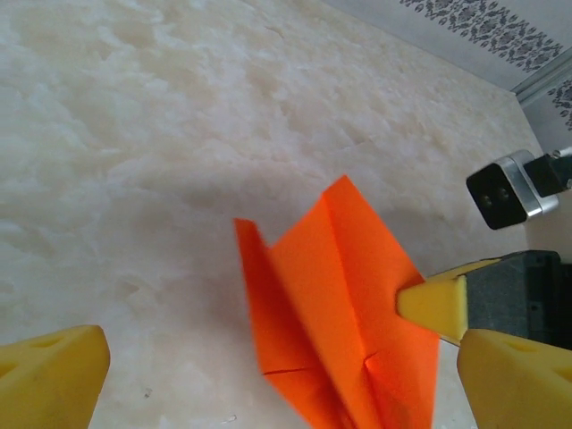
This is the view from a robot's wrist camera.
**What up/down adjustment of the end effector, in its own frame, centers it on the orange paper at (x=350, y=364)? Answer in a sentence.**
The gripper's vertical error to the orange paper at (x=350, y=364), expressed in its own frame, is 3.6 inches down.

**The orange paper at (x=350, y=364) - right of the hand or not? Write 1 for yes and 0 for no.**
1

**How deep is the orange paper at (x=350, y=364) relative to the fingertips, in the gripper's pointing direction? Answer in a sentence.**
The orange paper at (x=350, y=364) lies ahead of the gripper tips, along the gripper axis, by 2.9 inches.

